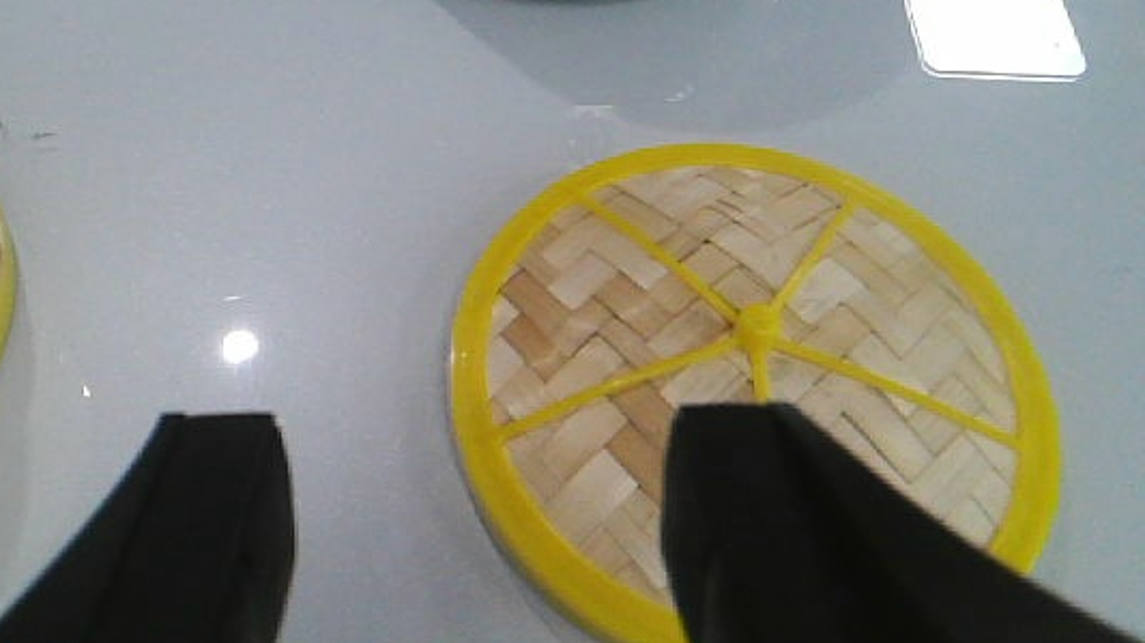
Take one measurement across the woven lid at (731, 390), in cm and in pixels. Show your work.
Real size ≈ 21.9 cm
Edge pixels: (470, 474), (1006, 304)
Apparent size = √((1006 - 470)² + (474 - 304)²) = 562 px
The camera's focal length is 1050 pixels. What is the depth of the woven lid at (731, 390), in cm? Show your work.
Distance = focal length · real size / apparent size = 1050 · 21.9 / 562 = 40.9 cm
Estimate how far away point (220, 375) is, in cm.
42.3
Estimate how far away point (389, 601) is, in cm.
36.8
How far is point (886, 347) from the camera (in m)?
0.39
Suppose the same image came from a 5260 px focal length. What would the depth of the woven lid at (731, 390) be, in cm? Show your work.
Distance = focal length · real size / apparent size = 5260 · 21.9 / 562 = 205.0 cm
